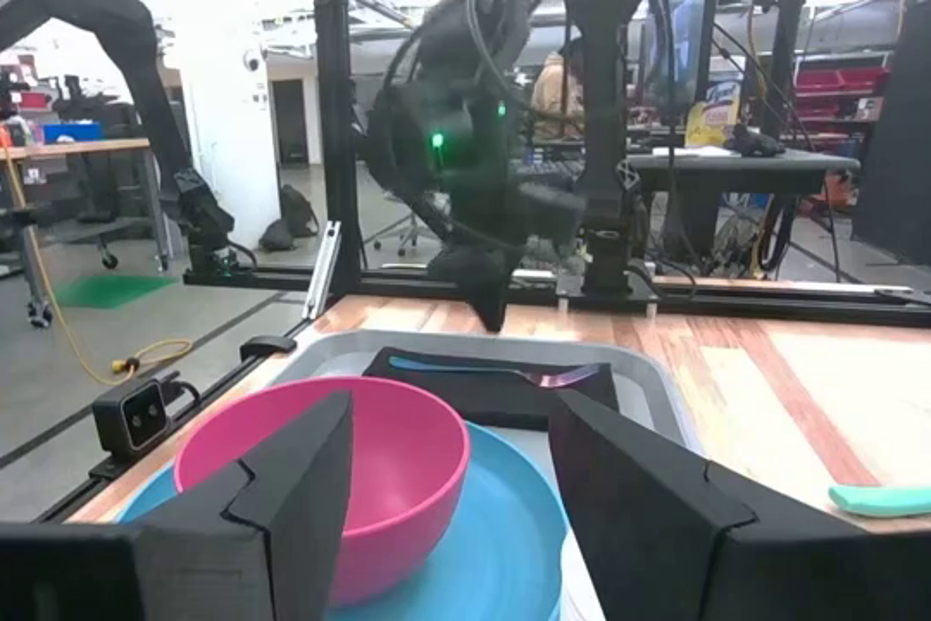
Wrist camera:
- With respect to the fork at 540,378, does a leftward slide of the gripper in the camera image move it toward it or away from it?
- away from it
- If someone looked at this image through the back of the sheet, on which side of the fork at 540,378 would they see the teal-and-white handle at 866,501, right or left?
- left
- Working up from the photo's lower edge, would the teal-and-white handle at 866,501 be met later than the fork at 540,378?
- no
